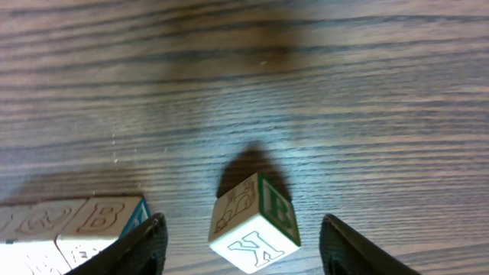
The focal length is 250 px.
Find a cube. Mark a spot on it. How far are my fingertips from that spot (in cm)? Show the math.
Where the fingertips would meet: at (241, 227), depth ≈ 9.5 cm
Cube: at (254, 232), depth ≈ 10.4 cm
Ahead = object depth - fingertip depth = 10.4 - 9.5 = 0.9 cm
Right of the fingertips ≈ 0.5 cm
Down from the fingertips ≈ 0.6 cm
Total distance = sqrt(ahead^2 + right^2 + down^2) = sqrt(0.9^2 + 0.5^2 + 0.6^2) = 1.2 cm
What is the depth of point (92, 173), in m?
0.13
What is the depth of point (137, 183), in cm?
13.2
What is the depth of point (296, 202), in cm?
13.3
